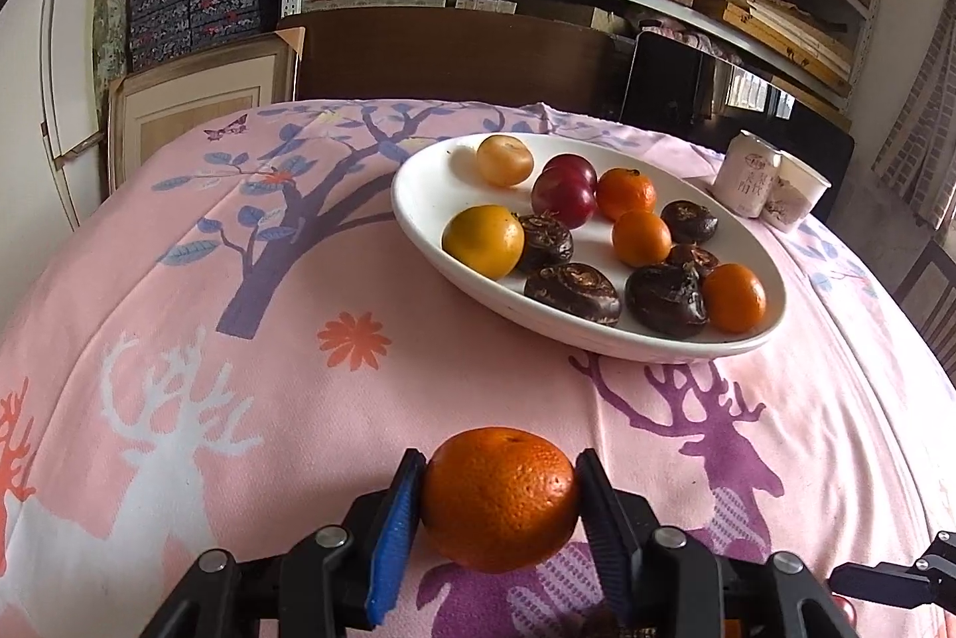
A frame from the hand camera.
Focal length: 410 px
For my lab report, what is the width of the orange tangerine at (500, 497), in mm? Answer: Around 43 millimeters, I'd say.
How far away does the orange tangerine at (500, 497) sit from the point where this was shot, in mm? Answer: I'd say 97 millimeters.
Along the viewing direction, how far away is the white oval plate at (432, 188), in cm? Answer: 24.7 centimeters, roughly.
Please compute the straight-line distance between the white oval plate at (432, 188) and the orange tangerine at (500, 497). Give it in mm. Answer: Roughly 213 millimeters.
